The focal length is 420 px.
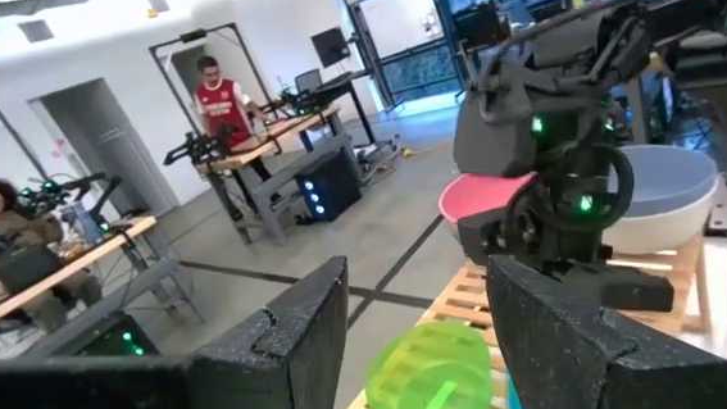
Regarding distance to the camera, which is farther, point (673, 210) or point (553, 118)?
point (673, 210)

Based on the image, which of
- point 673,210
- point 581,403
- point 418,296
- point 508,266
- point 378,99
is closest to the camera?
point 581,403

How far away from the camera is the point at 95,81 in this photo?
4.83 m

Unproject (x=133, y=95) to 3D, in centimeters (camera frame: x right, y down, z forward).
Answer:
(-274.0, -130.4, 502.7)

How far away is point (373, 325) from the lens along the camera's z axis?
234.1 centimetres

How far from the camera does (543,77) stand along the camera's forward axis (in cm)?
24.8

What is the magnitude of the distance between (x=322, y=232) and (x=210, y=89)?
1617 millimetres

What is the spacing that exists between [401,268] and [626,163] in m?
2.51

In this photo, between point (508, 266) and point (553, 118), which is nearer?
point (508, 266)

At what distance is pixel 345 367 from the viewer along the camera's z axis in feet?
7.03

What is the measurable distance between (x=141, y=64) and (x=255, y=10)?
61.69 inches

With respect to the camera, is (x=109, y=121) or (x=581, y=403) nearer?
(x=581, y=403)

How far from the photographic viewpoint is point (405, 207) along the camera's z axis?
3.65m

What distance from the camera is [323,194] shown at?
385.4 centimetres

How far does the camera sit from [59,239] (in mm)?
2740

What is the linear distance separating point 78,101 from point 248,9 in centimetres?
228.5

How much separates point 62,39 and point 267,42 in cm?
224.2

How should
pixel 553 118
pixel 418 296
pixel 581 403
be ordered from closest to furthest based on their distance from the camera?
pixel 581 403, pixel 553 118, pixel 418 296

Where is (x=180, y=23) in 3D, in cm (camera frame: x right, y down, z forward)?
(-226.3, -223.6, 517.1)

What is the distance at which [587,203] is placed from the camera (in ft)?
0.93

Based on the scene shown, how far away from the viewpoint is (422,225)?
321.8 centimetres

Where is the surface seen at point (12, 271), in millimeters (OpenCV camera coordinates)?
(-1994, 379, 2412)

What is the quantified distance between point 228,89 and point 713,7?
12.609 feet
